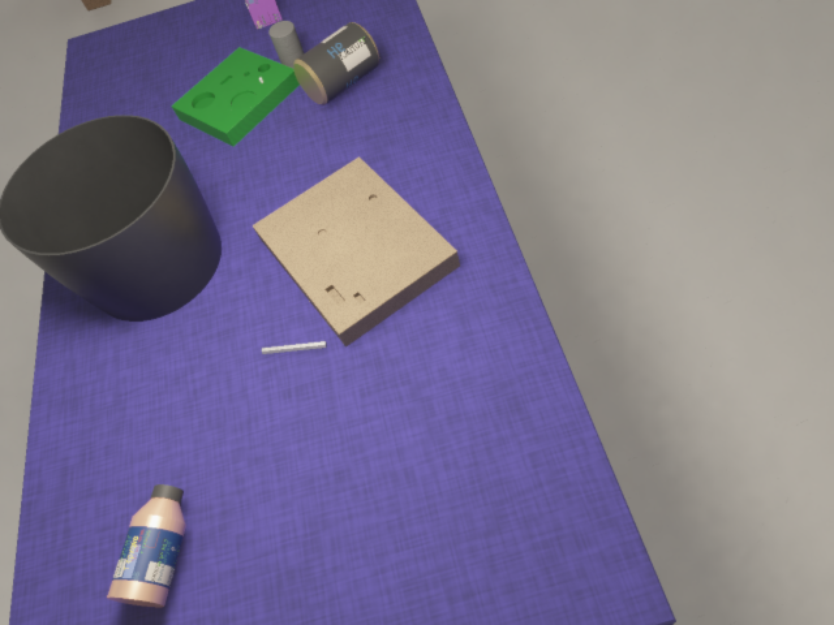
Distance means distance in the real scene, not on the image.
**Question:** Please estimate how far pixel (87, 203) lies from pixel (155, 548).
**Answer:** 0.479 metres

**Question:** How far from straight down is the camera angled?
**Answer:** 33 deg

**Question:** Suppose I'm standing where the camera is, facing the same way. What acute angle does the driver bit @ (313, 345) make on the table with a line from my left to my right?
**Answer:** 1 deg

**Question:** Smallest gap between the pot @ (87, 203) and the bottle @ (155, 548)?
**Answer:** 0.231 metres

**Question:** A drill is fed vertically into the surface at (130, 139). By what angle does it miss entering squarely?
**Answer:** 87 deg

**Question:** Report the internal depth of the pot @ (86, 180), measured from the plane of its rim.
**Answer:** 0.157 metres

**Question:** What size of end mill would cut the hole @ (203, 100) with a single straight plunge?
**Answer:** 0.037 metres

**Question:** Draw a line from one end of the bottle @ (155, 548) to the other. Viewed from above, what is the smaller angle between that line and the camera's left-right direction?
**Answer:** 84 deg

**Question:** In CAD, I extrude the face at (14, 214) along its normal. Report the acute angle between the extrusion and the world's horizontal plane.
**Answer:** 2 deg

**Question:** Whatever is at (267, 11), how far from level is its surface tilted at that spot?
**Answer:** 90 deg

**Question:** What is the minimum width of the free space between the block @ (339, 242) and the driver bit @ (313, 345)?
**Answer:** 0.014 metres

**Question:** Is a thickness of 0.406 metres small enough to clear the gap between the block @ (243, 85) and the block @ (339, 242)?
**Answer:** nope

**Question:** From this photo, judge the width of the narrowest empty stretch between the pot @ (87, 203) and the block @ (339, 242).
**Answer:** 0.049 metres

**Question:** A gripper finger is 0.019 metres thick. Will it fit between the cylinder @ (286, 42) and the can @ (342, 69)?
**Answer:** yep

